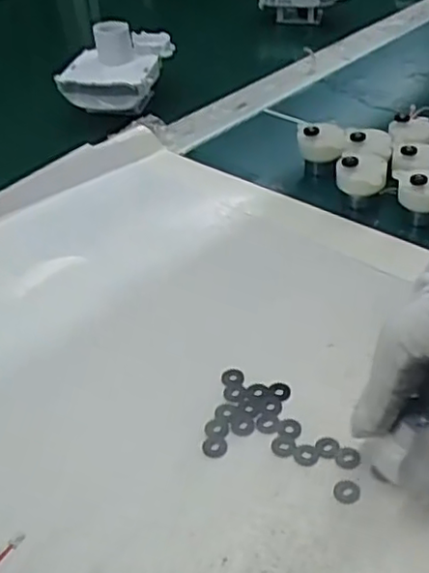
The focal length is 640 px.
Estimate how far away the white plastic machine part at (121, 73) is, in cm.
50.3
